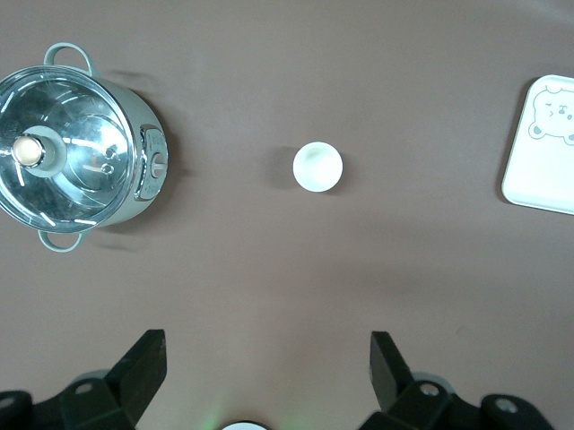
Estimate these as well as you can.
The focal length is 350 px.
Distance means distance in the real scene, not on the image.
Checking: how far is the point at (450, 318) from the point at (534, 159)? 321 millimetres
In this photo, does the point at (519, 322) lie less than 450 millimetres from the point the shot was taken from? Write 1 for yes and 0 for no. 0
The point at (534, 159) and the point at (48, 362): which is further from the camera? The point at (48, 362)
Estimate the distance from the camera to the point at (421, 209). 628 millimetres
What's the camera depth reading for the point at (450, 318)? 656 millimetres
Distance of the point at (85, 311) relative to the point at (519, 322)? 840 millimetres
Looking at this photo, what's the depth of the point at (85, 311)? 683 millimetres
